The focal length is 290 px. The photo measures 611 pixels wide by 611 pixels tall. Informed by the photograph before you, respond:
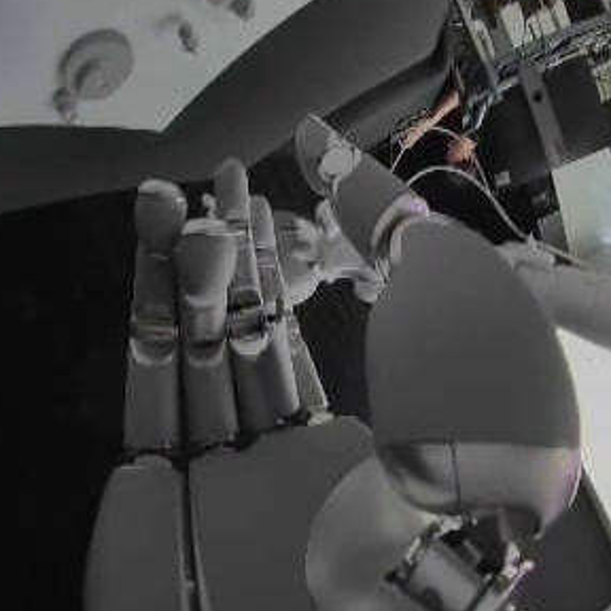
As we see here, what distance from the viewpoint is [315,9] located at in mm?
244

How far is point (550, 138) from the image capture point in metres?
0.752

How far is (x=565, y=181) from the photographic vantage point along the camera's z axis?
2.281 metres

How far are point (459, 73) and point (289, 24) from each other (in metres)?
1.238

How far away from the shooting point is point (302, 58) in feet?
1.114

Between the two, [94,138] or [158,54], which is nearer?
[158,54]

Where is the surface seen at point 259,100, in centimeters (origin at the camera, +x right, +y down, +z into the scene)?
(-8.0, -26.5, 41.2)

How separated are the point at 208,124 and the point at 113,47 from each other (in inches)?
10.04

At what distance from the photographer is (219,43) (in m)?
0.229

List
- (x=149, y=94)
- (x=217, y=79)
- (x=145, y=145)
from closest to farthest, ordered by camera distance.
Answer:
(x=149, y=94)
(x=217, y=79)
(x=145, y=145)

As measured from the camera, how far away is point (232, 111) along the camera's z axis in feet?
1.296

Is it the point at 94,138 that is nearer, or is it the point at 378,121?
the point at 94,138

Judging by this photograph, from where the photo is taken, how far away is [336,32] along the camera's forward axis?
309 mm

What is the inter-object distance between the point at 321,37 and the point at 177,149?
0.269 metres

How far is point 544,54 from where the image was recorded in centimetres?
64.4

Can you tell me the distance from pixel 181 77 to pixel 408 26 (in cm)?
37.4

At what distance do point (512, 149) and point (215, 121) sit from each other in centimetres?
113.6

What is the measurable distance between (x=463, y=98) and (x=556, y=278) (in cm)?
109.1

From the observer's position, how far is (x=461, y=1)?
2.139ft

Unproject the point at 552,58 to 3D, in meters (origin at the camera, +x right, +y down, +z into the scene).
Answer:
(0.992, -0.769, 0.677)

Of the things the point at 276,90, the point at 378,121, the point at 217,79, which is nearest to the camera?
the point at 217,79

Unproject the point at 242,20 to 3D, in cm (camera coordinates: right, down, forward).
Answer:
(-5.7, -18.6, 18.4)
